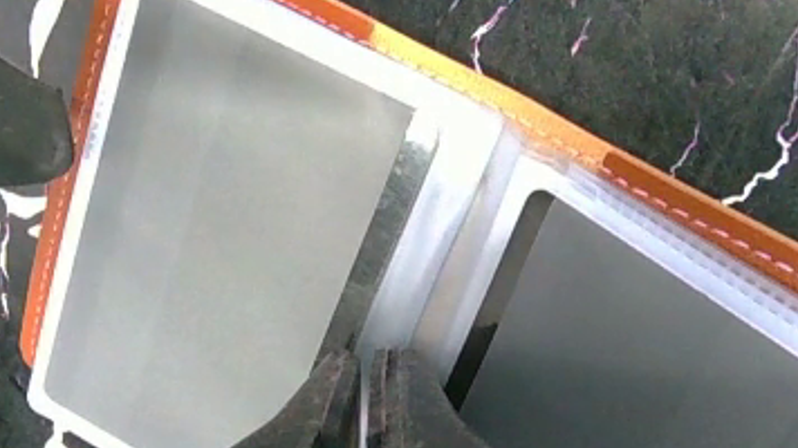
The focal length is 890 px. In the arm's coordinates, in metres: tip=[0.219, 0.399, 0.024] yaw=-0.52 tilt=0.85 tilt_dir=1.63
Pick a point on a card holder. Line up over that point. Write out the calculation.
Card holder: pixel (294, 184)
Going straight down, the gripper lands at: (366, 365)
Gap right in the image ≈ -0.011 m
Gap up in the image ≈ 0.029 m
Image right, in the arm's axes = (cos(yaw), sin(yaw)) = (cos(-0.52), sin(-0.52)) = (0.868, -0.497)
Image up, in the arm's axes = (-sin(yaw), cos(yaw)) = (0.497, 0.868)
Move = gap right × image right + gap up × image up = -0.011 × (0.868, -0.497) + 0.029 × (0.497, 0.868) = (0.005, 0.031) m
Goal = tip + move = (0.219, 0.399) + (0.005, 0.031) = (0.224, 0.430) m
Distance to move = √(0.005² + 0.031²) = 0.031 m
Lined up to begin with (within 0.02 m)? 0.031 ≥ 0.02, so no
